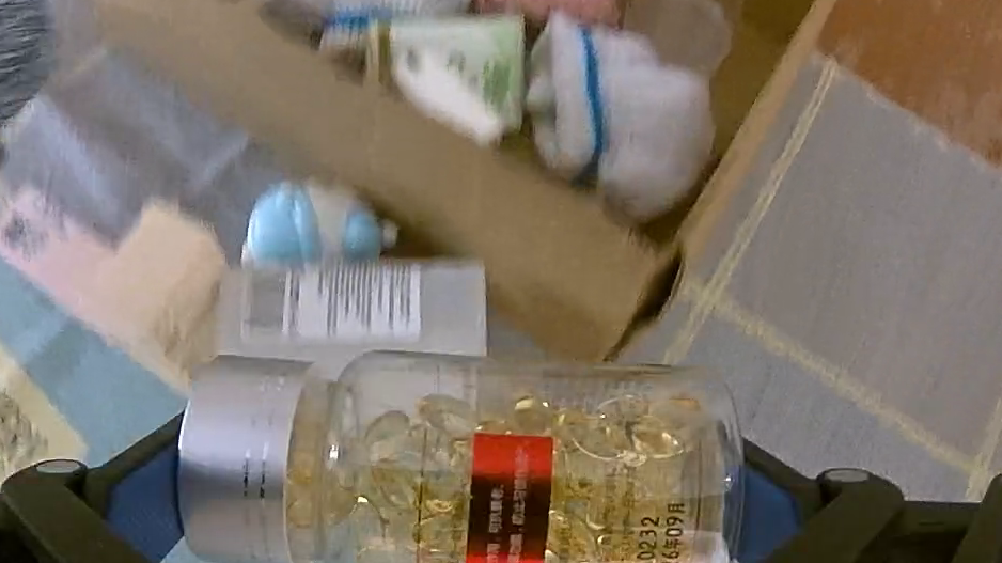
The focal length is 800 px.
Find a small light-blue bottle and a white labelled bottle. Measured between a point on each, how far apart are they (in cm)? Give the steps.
Small light-blue bottle: at (313, 227), depth ~ 27.0 cm
White labelled bottle: at (356, 307), depth ~ 23.6 cm
Offset across the image ~ 3.1 cm
Depth offset = 27.0 - 23.6 = 3.4 cm
Distance = sqrt(offset across the image**2 + depth offset**2) = sqrt(3.1**2 + 3.4**2) = 4.6 cm
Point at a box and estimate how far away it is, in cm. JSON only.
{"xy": [163, 13], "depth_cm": 28.7}
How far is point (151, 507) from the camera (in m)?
0.10
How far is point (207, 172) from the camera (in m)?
0.32
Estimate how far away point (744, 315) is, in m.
0.30
